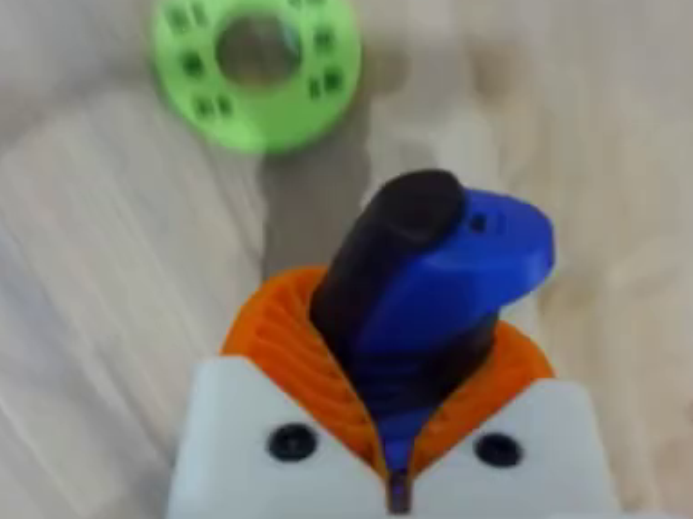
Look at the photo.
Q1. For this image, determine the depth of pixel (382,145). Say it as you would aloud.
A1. Thirty-three centimetres.

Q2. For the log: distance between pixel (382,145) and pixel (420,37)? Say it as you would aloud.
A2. Five centimetres.

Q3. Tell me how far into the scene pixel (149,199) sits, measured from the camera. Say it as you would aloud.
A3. Thirty-two centimetres.

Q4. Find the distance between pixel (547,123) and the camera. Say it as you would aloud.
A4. Thirty-four centimetres.

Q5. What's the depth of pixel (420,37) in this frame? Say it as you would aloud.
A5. Thirty-two centimetres.

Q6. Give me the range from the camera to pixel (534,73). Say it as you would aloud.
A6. Thirty-three centimetres.

